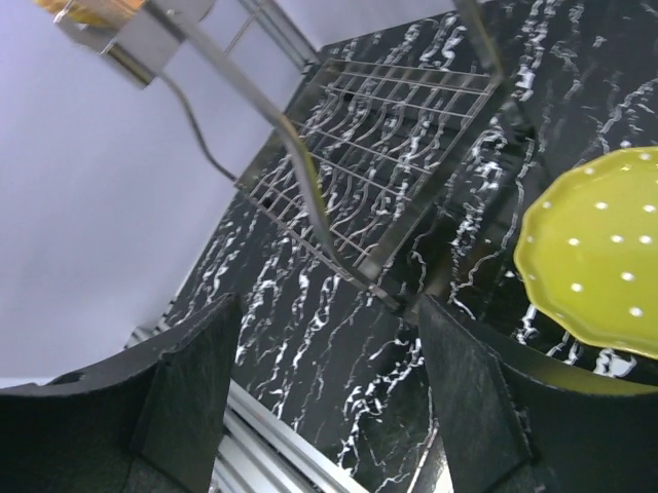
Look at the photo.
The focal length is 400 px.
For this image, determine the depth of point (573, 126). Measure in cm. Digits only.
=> 44.4
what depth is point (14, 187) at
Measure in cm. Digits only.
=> 66.9
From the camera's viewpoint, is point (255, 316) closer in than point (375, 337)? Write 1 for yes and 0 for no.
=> 0
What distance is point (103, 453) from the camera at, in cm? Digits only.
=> 6.0
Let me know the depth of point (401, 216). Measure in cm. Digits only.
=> 43.5
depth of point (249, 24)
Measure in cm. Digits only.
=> 86.5
